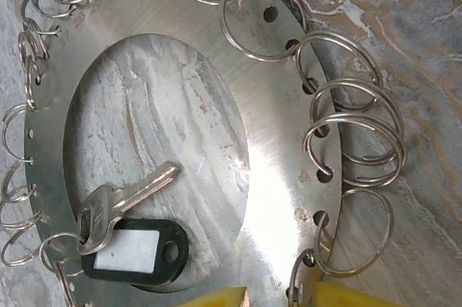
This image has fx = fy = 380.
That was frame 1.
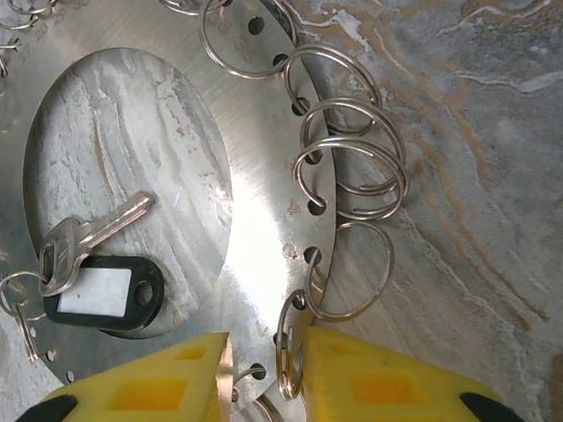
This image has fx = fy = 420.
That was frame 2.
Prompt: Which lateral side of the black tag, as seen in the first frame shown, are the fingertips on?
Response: right

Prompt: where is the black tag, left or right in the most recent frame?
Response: left

